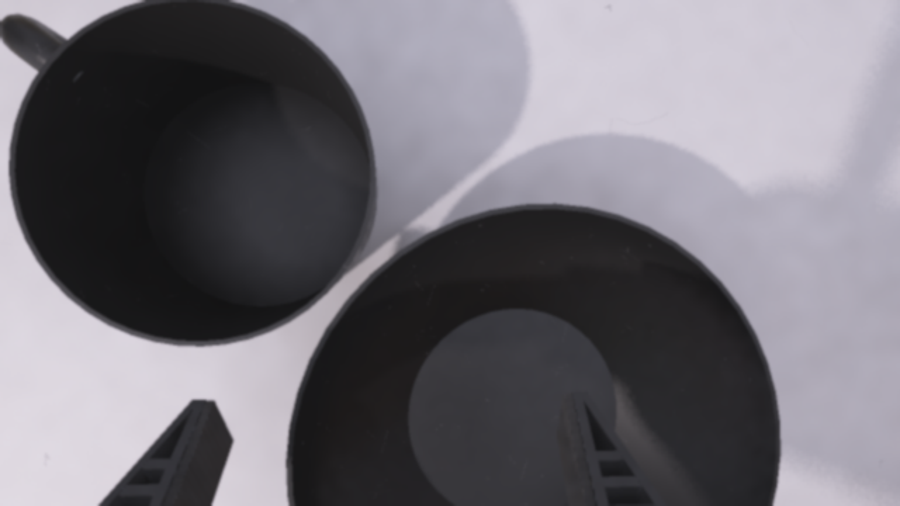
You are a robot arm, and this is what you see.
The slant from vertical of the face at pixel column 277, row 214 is 90 degrees.
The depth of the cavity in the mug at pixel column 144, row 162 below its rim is 69 millimetres.
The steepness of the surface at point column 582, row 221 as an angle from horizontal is 65 degrees.
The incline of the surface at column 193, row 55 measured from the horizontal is 90 degrees.
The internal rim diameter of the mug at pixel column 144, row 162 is 83 millimetres.
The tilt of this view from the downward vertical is 7 degrees.
